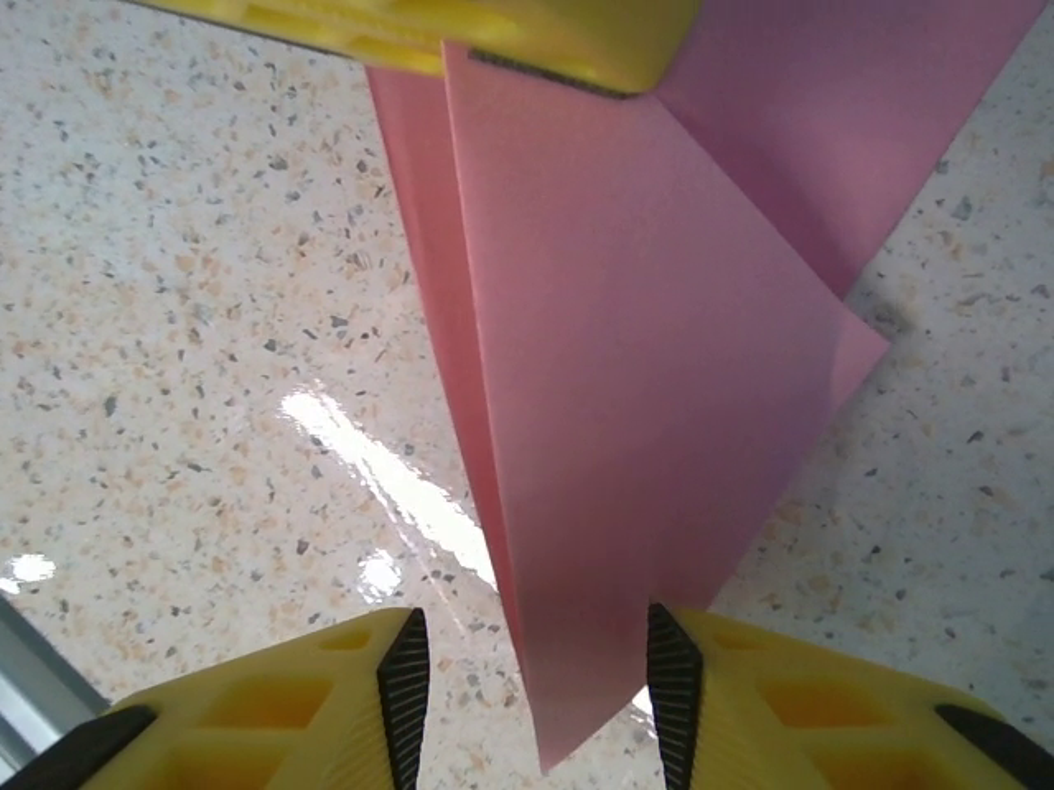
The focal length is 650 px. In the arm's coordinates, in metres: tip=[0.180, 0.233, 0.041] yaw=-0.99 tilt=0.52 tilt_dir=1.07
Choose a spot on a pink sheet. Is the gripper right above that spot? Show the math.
Pink sheet: pixel (649, 353)
Spot straight below the gripper: (575, 588)
Offset right in the image: about 0.014 m
Offset up in the image: about 0.043 m
Image right, in the arm's axes = (cos(yaw), sin(yaw)) = (cos(-0.99), sin(-0.99)) = (0.549, -0.836)
Image up, in the arm's axes = (-sin(yaw), cos(yaw)) = (0.836, 0.549)
Move = offset right * image right + offset up * image up = 0.014 * (0.549, -0.836) + 0.043 * (0.836, 0.549) = (0.044, 0.012) m
Target = tip + move = (0.180, 0.233) + (0.044, 0.012) = (0.224, 0.245) m
Distance to move = sqrt(0.044^2 + 0.012^2) = 0.046 m
Lined up (within 0.02 m)? 0.046 >= 0.02, so no
